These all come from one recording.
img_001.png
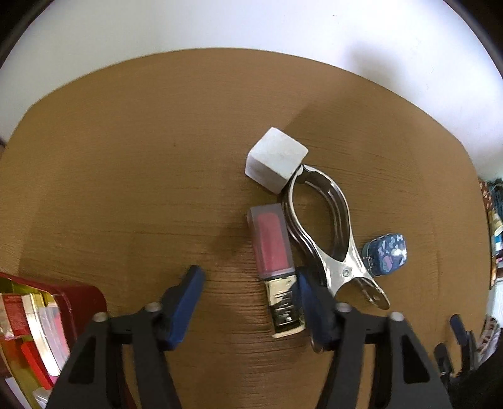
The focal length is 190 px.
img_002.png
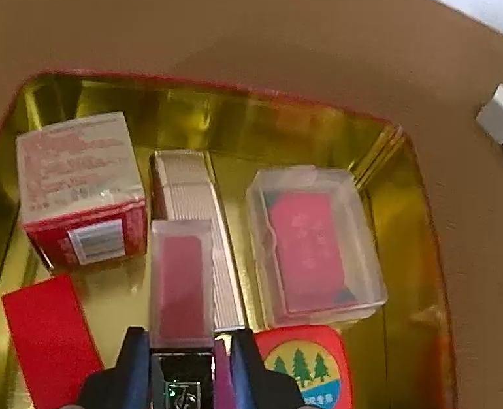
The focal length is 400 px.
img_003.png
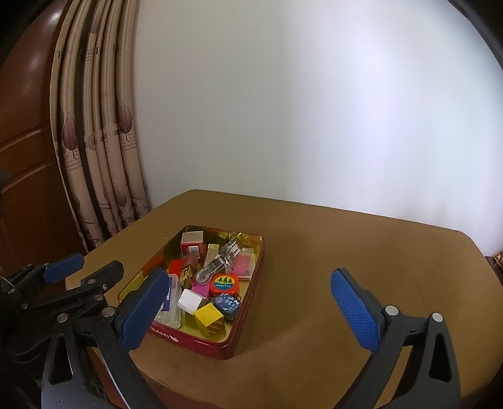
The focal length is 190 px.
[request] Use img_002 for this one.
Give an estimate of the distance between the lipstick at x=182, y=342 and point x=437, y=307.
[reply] Best guess: 97 mm.
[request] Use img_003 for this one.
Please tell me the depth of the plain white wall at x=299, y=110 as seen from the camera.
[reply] Its depth is about 511 mm.
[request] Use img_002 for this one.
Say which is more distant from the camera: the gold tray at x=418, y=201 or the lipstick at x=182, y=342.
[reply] That's the gold tray.
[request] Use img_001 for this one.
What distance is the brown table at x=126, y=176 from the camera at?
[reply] Depth: 130 mm.
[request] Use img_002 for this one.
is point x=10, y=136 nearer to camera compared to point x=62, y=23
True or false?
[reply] true
